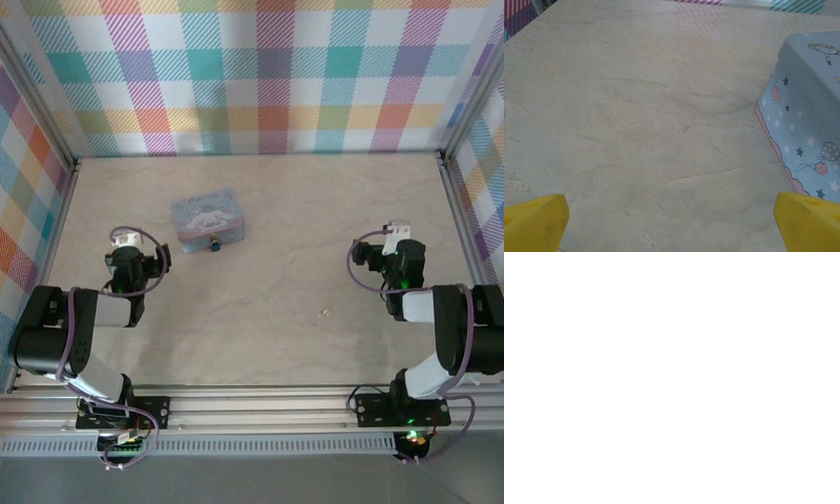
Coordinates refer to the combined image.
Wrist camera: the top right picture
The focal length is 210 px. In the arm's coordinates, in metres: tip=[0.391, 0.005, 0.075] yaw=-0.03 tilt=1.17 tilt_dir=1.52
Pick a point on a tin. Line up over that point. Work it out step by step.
Tin: pixel (805, 115)
Where the gripper would land: (666, 236)
Gap right in the image ≈ 0.093 m
Gap up in the image ≈ 0.062 m
Image right, in the arm's axes = (cos(yaw), sin(yaw)) = (cos(-0.03), sin(-0.03)) = (1.000, -0.030)
Image up, in the arm's axes = (-sin(yaw), cos(yaw)) = (0.030, 1.000)
Move = gap right × image right + gap up × image up = 0.093 × (1.000, -0.030) + 0.062 × (0.030, 1.000) = (0.095, 0.059) m
Target = tip + move = (0.391, 0.005) + (0.095, 0.059) = (0.486, 0.064) m
Length of the move = √(0.095² + 0.059²) = 0.112 m
Already lined up (within 0.02 m)? 0.112 ≥ 0.02, so no
